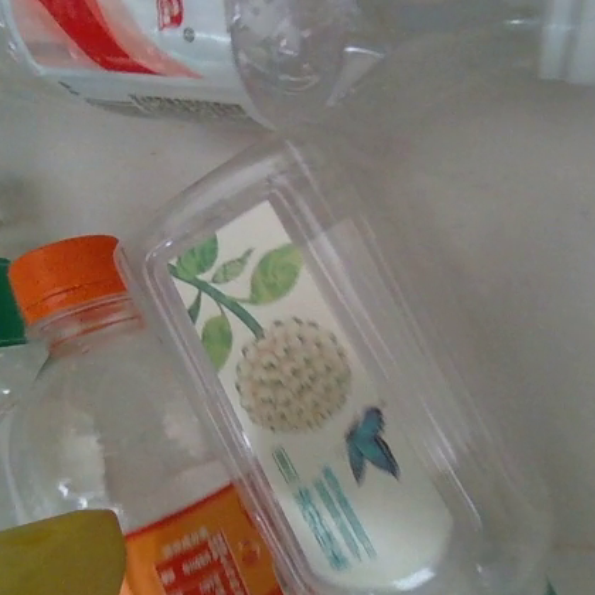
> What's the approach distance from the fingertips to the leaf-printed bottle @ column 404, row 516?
9 millimetres
